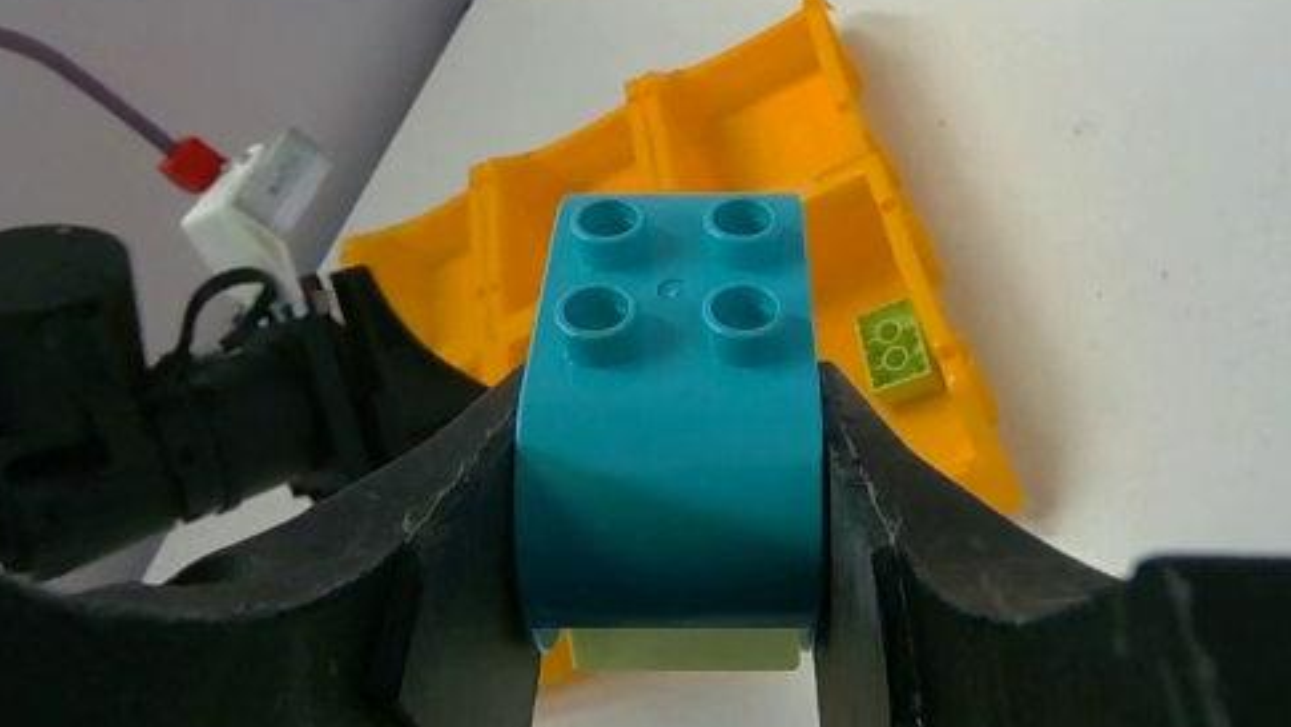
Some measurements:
Scanning the photo from right to left, which object comes up first: the teal-blue lego at x=666, y=416 or the light green lego at x=903, y=371?
[A] the light green lego
[B] the teal-blue lego
Answer:
A
With the origin at the teal-blue lego at x=666, y=416 and x increasing to the right in the image, is the light green lego at x=903, y=371's x coordinate positive or negative?
[A] negative
[B] positive
Answer:
B
Using a heat-style depth colormap where near is light and far is dark, would the light green lego at x=903, y=371 or the teal-blue lego at x=666, y=416 be the darker patch? Choose the teal-blue lego at x=666, y=416 or the light green lego at x=903, y=371.
[A] the teal-blue lego
[B] the light green lego
Answer:
B
